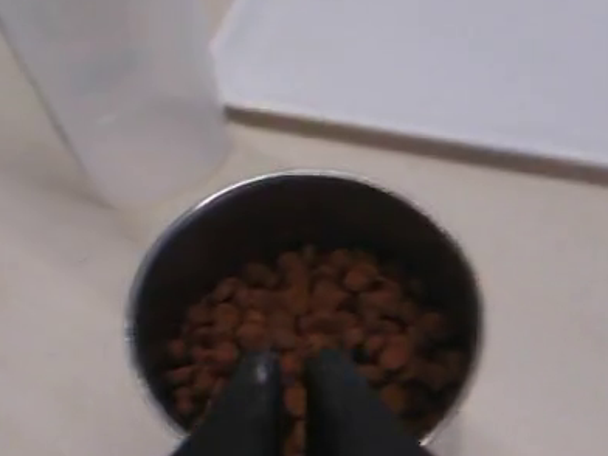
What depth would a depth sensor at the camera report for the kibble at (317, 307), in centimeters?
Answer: 20.4 centimeters
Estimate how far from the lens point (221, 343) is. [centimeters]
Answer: 20.0 centimeters
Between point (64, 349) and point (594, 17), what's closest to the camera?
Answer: point (64, 349)
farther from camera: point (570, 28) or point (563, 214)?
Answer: point (570, 28)
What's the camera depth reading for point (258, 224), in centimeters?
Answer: 21.0 centimeters
